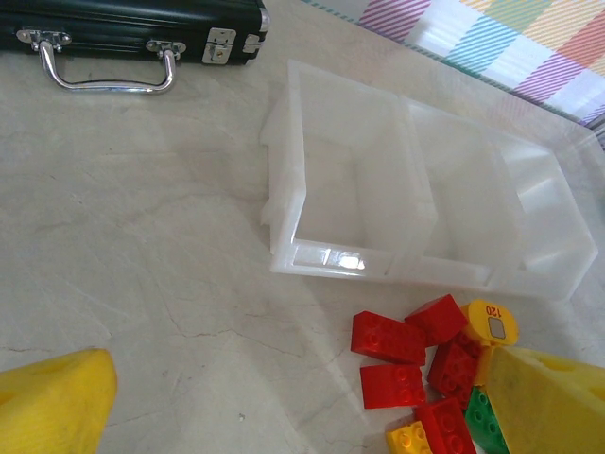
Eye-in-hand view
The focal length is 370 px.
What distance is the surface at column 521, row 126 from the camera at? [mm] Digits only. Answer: 638
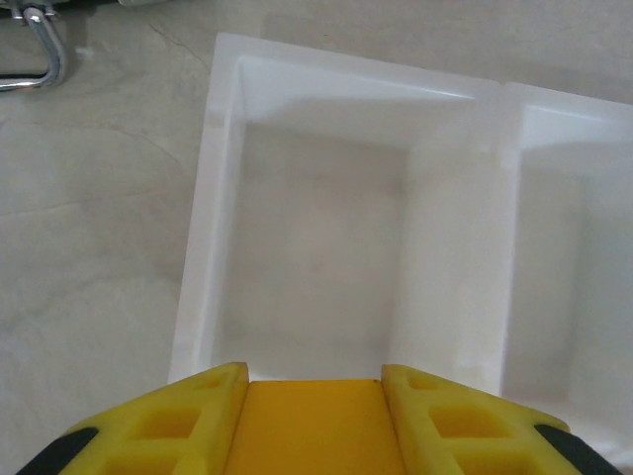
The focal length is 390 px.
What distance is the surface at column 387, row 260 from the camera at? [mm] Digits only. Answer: 233
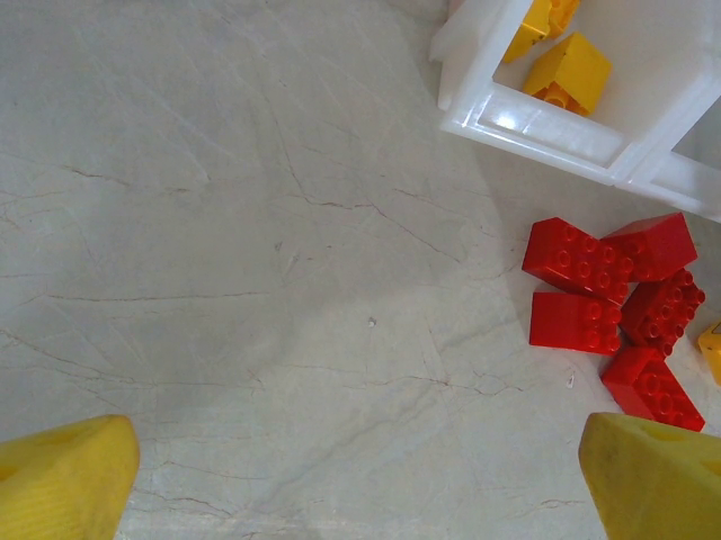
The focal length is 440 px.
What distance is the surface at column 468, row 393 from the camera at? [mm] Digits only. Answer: 243
